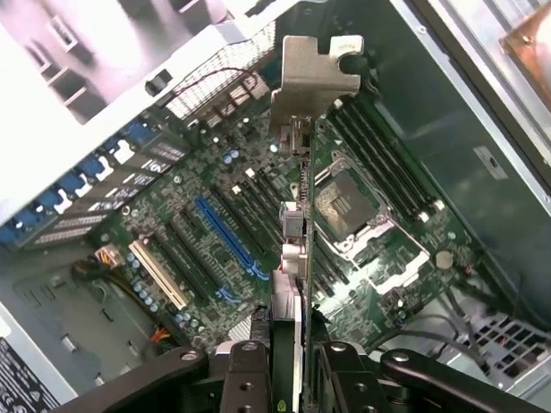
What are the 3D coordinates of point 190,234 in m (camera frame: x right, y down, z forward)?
(-0.091, 0.030, 0.374)

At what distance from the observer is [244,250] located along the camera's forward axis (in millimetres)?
374

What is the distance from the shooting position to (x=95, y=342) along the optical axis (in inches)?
11.05

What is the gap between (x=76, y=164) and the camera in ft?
0.731

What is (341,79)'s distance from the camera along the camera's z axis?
4.36 inches

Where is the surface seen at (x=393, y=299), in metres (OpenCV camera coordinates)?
(0.126, 0.100, 0.376)

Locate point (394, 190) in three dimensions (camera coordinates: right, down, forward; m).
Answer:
(0.126, -0.017, 0.376)

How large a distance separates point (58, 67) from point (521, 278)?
523 mm

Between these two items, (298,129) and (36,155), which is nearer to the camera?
(298,129)

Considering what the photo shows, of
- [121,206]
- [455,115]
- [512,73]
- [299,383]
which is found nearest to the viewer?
[299,383]

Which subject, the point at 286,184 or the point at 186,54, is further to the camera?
the point at 286,184

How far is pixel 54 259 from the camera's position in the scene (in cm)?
30.5

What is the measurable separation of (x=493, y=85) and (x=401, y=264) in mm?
206

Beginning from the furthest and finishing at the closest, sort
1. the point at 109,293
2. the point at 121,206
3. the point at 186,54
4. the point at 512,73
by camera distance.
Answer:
the point at 512,73 > the point at 121,206 > the point at 109,293 > the point at 186,54

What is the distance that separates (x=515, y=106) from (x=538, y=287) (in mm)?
208

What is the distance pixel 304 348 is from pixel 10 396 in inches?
9.03

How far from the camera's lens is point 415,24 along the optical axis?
22.7cm

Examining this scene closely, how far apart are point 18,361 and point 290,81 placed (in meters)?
0.256

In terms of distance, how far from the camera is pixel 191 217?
37.2 centimetres

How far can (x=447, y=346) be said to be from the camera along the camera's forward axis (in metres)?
0.350

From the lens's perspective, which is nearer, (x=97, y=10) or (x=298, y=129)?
(x=298, y=129)

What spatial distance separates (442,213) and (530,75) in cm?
18.6

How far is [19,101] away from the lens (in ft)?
1.268
